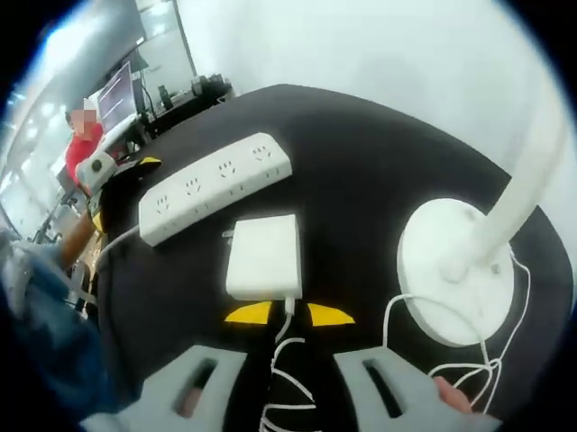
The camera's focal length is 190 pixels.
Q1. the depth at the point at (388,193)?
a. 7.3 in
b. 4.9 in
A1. a.

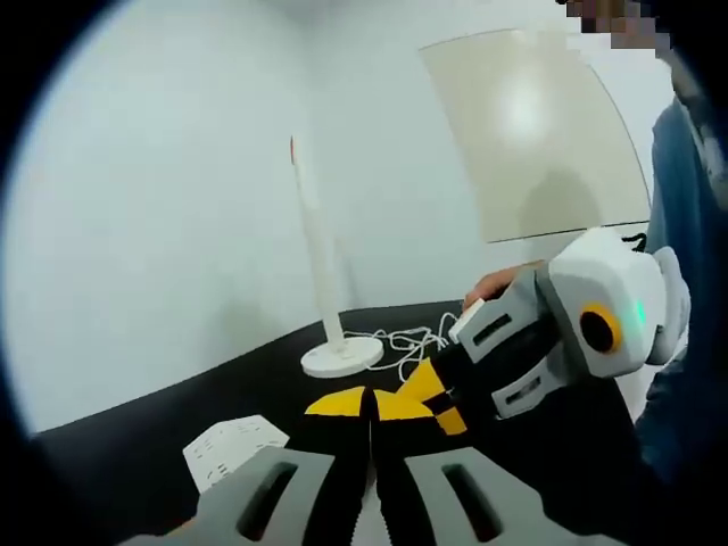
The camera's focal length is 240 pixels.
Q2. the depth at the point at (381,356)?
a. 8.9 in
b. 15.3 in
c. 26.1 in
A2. b.

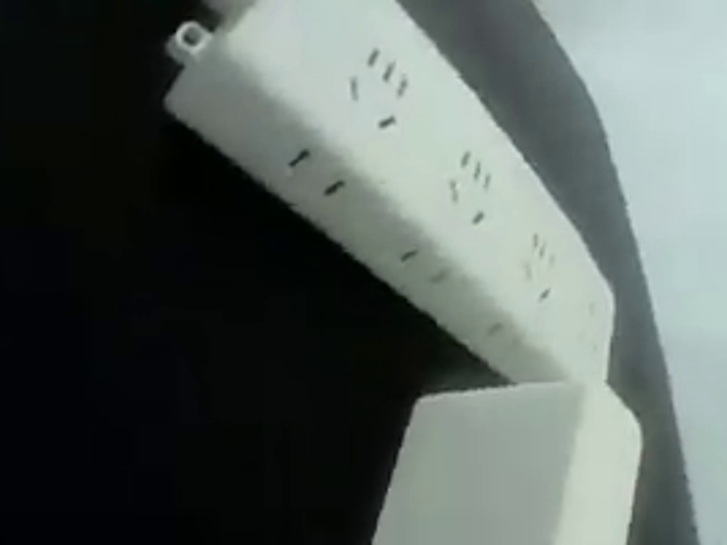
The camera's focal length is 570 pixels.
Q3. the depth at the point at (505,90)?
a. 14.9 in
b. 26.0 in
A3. a.

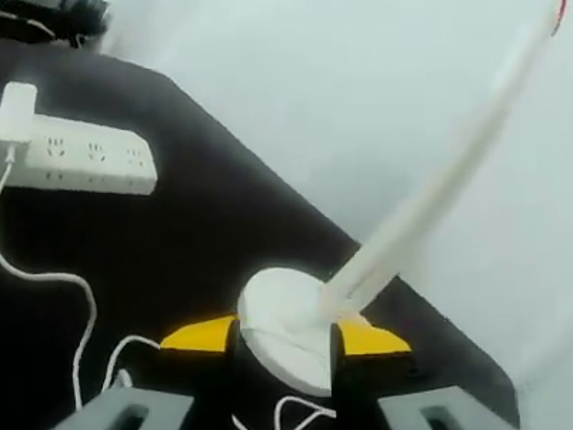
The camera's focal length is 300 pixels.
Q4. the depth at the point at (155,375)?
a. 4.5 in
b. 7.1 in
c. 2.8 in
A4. c.

